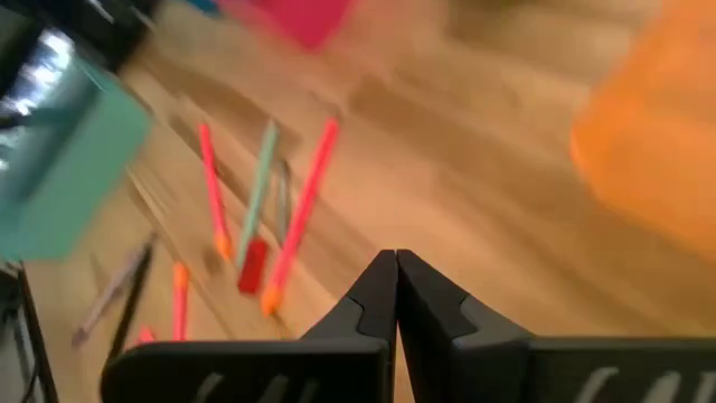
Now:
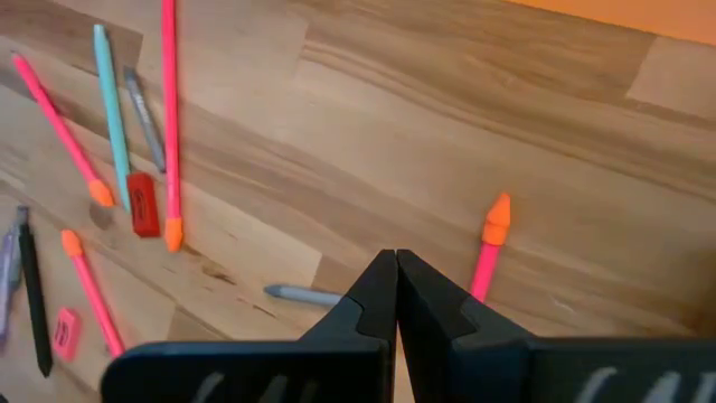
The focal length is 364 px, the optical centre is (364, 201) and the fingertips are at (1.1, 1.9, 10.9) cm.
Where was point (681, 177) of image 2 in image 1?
out of view
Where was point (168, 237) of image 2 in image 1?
[263, 300]
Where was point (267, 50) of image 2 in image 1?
[400, 180]
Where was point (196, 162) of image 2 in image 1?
[310, 247]
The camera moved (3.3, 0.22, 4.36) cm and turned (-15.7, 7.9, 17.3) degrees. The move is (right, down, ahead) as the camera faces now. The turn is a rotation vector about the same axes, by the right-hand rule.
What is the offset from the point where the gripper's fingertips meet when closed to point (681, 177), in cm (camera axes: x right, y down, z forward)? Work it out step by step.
Match in image 1: out of view, so can't triangulate
Estimated depth ≈ 15.4 cm
Right of the camera ≈ 13.6 cm
Down from the camera ≈ -1.0 cm
From the fingertips = (right, down, depth) - fingertips = (13.6, -1.0, 15.4) - (1.1, 1.9, 10.9) = (12.5, -2.9, 4.5) cm
Between the fingers? no
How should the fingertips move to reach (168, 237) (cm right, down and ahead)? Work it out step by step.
Match in image 1: (263, 300)
Lens distortion: small
With the camera's turn undone = (263, 300) rotated by (15.7, -7.9, -17.3) degrees = (233, 234)
Shift in x = 233 - 168 = 65 px
Pixels from centre = 233 - 364 = -131 px
Depth = (focal length × move right - pixels from centre × move ahead) / shift = (364 × 3.3 - (-131) × 4.36) / 65 = (1201.2 - (-571.16)) / 65 = 1772.36 / 65 = 27.3 cm
Right of the camera ≈ -15.0 cm
Down from the camera ≈ 2.7 cm
From the fingertips = (right, down, depth) - fingertips = (-15.0, 2.7, 27.3) - (1.1, 1.9, 10.9) = (-16.1, 0.8, 16.4) cm
Between the fingers? no
